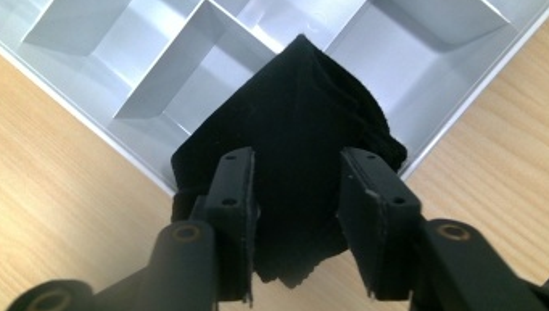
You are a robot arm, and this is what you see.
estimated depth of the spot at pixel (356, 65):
22.2 centimeters
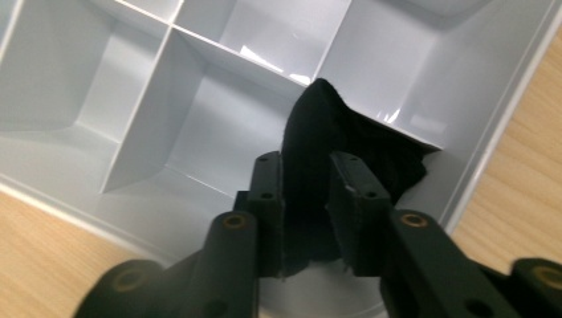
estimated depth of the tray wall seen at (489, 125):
9.8 centimeters
